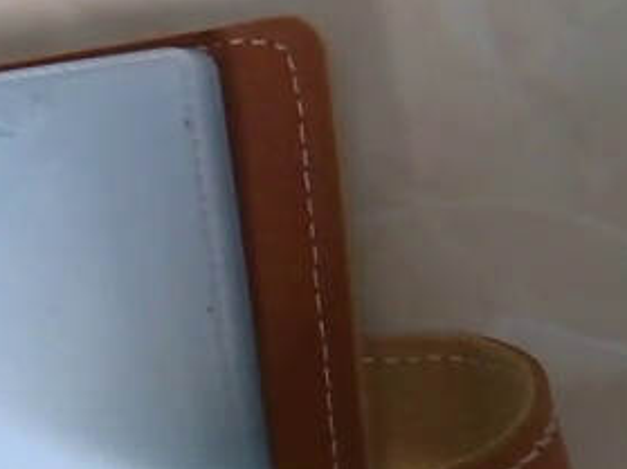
Checking: how far is pixel (459, 306) from pixel (68, 328)? (Unit: metres) Return JSON.
Answer: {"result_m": 0.049}
depth of pixel (619, 277)
(Unit: metres) Return JSON.
Answer: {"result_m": 0.110}
Pixel (419, 313) — depth? (Unit: metres) Return JSON.
Answer: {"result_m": 0.115}
What's the range from the camera to pixel (68, 328)? (Unit: metres) Return JSON.
Answer: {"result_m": 0.111}
